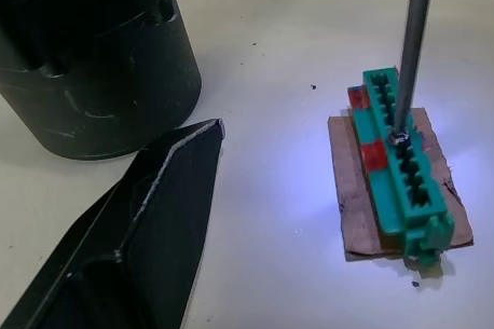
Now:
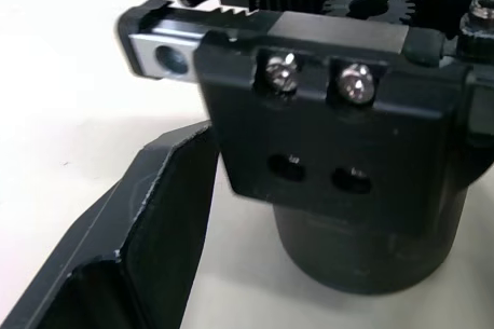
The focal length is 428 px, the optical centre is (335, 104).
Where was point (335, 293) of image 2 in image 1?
[69, 163]
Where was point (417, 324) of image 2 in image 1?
hidden
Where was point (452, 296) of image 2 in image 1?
hidden
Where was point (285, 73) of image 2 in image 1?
out of view
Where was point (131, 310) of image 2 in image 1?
on the gripper
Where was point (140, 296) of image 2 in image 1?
on the gripper
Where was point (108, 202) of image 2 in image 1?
on the gripper
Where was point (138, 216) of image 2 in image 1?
on the gripper
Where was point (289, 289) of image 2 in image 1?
[29, 162]
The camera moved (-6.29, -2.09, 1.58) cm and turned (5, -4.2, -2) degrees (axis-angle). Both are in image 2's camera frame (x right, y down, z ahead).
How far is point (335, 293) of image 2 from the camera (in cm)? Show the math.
In image 1: (69, 163)
Lens distortion: small
Corrected for the turn = (69, 163) rotated by (-5, 4.2, 2) degrees = (105, 190)
Shift in x = 105 - 335 = -230 px
Pixels from centre = 105 - 335 = -230 px
Depth = (focal length * move right - pixels from centre * move ahead) / shift = (428 * (-6.29) - (-230) * 1.58) / (-230) = (-2692.12 - (-363.4)) / (-230) = -2328.72 / (-230) = 10.1 cm
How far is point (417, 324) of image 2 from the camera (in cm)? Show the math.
In image 1: hidden, so can't triangulate
Depth ≈ 9.3 cm
